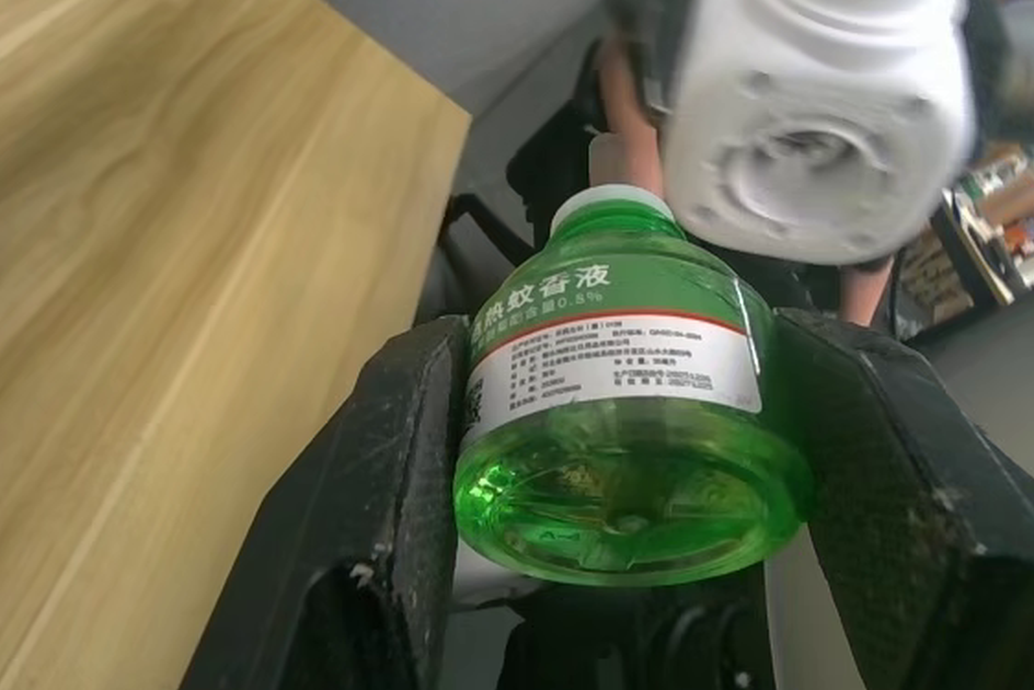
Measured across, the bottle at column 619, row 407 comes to 3.5 cm.
